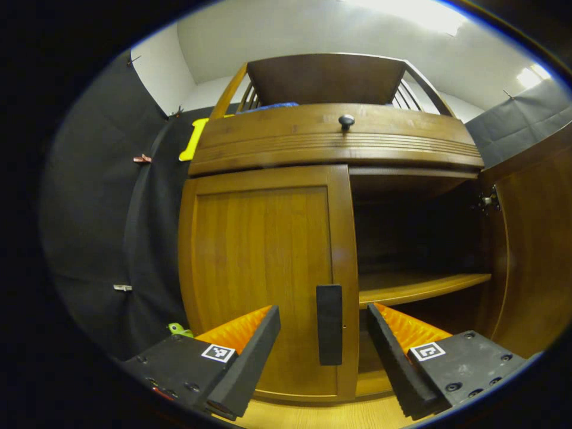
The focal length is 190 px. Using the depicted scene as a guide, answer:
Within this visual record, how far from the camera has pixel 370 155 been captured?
25.4 centimetres

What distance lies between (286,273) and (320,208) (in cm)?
10.9

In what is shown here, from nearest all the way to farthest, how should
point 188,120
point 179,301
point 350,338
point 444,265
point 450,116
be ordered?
point 350,338, point 450,116, point 444,265, point 179,301, point 188,120

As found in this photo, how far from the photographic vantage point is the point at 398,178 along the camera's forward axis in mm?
273

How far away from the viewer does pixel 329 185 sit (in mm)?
258

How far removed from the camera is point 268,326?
0.379 ft

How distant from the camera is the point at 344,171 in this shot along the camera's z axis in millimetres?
258

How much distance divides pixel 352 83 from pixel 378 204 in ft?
1.844

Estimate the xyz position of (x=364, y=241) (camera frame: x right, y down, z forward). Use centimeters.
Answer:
(22.7, 9.0, 51.3)

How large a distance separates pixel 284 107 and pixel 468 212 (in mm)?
440

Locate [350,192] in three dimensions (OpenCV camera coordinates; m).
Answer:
(0.088, -0.035, 0.250)

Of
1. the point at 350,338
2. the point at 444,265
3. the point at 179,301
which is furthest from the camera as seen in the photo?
the point at 179,301

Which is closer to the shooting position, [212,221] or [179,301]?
[212,221]

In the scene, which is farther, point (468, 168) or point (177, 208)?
point (177, 208)

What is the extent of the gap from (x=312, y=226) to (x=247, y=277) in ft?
0.405

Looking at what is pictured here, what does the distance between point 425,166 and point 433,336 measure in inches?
11.39

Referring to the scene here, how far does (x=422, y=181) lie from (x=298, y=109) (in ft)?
0.905

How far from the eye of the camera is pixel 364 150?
258 millimetres

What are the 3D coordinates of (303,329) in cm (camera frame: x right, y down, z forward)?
(1.7, 18.0, 22.0)

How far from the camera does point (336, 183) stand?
25.7cm

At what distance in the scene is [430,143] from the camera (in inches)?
9.35

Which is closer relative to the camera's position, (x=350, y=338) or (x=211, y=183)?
(x=350, y=338)

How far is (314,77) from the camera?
1.808 ft
